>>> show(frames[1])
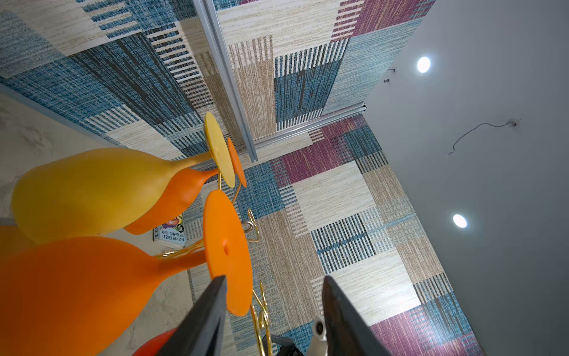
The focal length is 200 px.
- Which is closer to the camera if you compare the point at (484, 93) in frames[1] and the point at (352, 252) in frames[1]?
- The point at (352, 252) in frames[1].
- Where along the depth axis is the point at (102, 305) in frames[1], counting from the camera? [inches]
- Approx. 5 inches.
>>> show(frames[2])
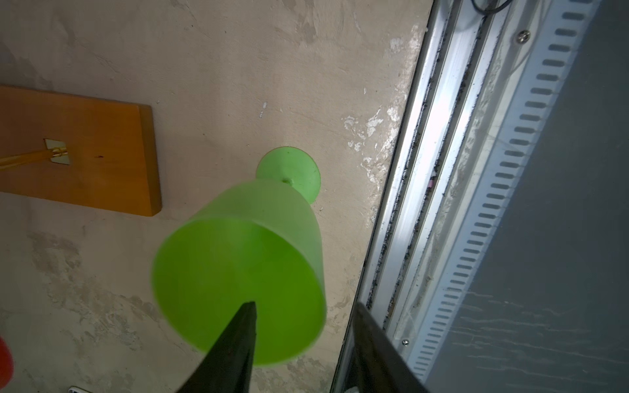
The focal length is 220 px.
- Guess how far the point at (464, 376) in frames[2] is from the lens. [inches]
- Approx. 13 inches.
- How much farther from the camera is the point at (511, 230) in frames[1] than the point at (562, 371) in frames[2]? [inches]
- 45 inches.
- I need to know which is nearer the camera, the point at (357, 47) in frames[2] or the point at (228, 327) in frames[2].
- The point at (228, 327) in frames[2].
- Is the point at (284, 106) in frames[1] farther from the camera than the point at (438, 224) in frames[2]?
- Yep.
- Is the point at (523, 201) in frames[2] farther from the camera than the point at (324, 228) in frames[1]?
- Nope.
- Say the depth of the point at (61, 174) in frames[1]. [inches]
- Approx. 7 inches.
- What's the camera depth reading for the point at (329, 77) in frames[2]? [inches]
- Approx. 9 inches.
